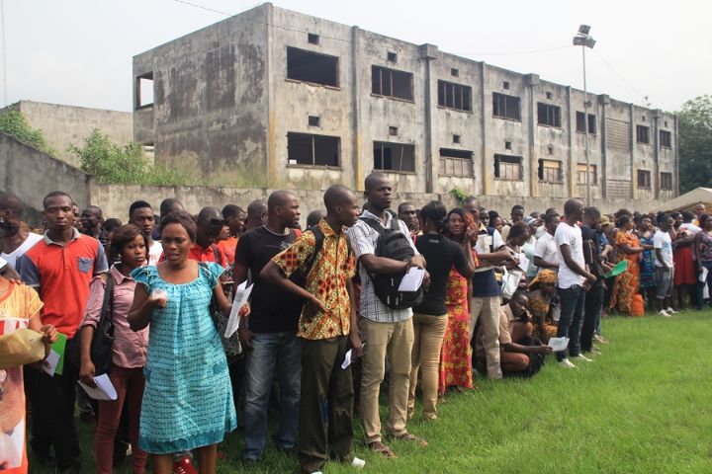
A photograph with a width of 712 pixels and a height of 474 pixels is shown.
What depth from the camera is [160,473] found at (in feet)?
11.3

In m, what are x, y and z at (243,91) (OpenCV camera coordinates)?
(-3.80, -4.94, 20.75)

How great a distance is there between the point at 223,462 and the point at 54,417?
1.22 meters

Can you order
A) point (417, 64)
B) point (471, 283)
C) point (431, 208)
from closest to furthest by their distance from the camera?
1. point (431, 208)
2. point (471, 283)
3. point (417, 64)

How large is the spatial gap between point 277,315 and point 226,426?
3.43 feet

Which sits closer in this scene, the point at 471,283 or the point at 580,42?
the point at 471,283

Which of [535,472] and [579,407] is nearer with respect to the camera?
[535,472]

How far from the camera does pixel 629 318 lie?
10.9 meters

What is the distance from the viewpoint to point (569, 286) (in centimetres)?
740

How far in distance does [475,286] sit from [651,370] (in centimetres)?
224

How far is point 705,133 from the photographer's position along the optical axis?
43.1 m

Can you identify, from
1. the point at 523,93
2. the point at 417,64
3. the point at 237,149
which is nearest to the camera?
the point at 237,149

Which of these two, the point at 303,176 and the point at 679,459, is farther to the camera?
the point at 303,176

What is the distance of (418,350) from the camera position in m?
5.46

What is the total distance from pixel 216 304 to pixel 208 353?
325mm

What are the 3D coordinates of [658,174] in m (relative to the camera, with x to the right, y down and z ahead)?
(19.03, -3.96, 38.59)

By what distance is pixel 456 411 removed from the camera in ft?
18.6

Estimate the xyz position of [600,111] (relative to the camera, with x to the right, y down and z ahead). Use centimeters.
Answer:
(1374, -708, 3441)

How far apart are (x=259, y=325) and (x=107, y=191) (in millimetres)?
10158

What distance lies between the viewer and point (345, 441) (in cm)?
443

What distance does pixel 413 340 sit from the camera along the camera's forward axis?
514 centimetres

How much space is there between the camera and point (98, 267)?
4.50 meters

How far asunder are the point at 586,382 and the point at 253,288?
393 cm
